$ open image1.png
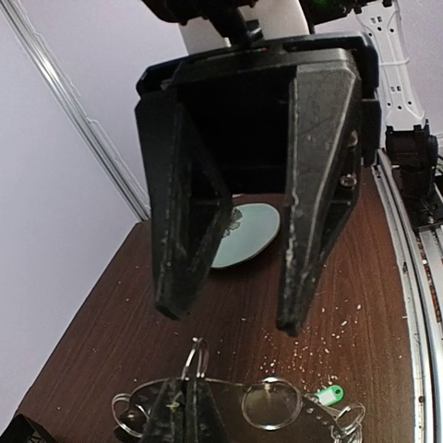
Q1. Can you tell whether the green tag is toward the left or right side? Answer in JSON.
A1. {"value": "right"}

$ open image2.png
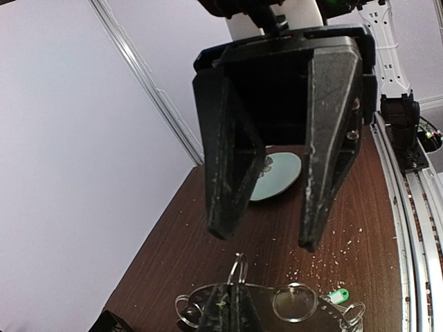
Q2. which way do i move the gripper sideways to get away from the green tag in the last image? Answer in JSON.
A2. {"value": "left"}

